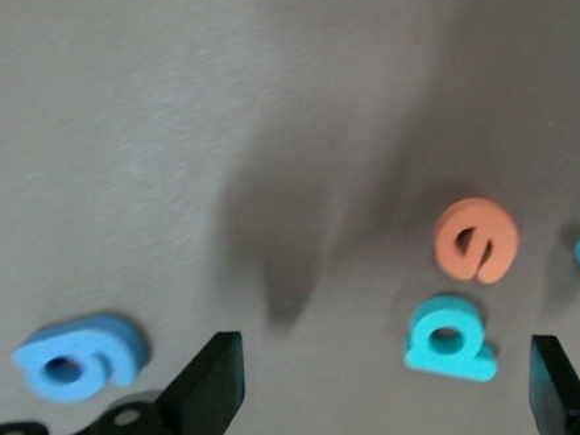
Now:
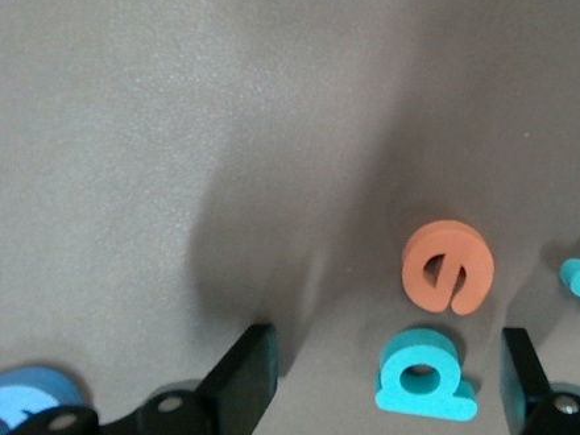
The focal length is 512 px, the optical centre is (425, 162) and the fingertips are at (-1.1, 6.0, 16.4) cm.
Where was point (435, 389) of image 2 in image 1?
[459, 351]
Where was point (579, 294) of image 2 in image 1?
out of view
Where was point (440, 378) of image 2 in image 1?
[464, 341]
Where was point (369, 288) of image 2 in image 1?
[402, 256]
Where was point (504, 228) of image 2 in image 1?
[527, 207]
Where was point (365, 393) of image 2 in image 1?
[396, 353]
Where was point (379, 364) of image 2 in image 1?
[409, 327]
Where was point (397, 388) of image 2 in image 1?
[424, 349]
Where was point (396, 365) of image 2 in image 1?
[424, 328]
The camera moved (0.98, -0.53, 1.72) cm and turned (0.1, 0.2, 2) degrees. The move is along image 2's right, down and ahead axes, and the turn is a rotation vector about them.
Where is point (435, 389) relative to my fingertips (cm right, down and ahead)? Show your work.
Match in image 1: (459, 351)
Lens distortion: small
Corrected for the turn = (459, 351) rotated by (-0.1, -0.2, -2) degrees = (464, 351)
Disparity in y = 351 - 389 = -38 px
Pixels from centre = 351 - 162 = 189 px
Depth = (focal length · move down - pixels from centre · move ahead) / disparity = (512 · (-0.53) - 189 · 1.72) / (-38) = (-271.36 - 325.08) / (-38) = -596.44 / (-38) = 15.7 cm
Right of the camera = (x - centre x) · depth / focal length = (435 - 425) · 15.7 / 512 = 0.3 cm
Down from the camera = (y - centre y) · depth / focal length = (389 - 162) · 15.7 / 512 = 7.0 cm
Offset = (right, down, depth) - fingertips = (0.3, 7.0, 15.7) - (-1.1, 6.0, 16.4) = (1.4, 1.0, -0.7) cm
If I closed now, would that point be between the fingertips? yes
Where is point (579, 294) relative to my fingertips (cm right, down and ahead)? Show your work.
Match in image 1: out of view, so can't triangulate
Estimated depth ≈ 14.8 cm
Right of the camera = (x - centre x) · depth / focal length = (579 - 425) · 14.8 / 512 = 4.5 cm
Down from the camera = (y - centre y) · depth / focal length = (294 - 162) · 14.8 / 512 = 3.8 cm
Offset = (right, down, depth) - fingertips = (4.5, 3.8, 14.8) - (-1.1, 6.0, 16.4) = (5.6, -2.2, -1.6) cm
If I closed now, would that point be between the fingertips? no
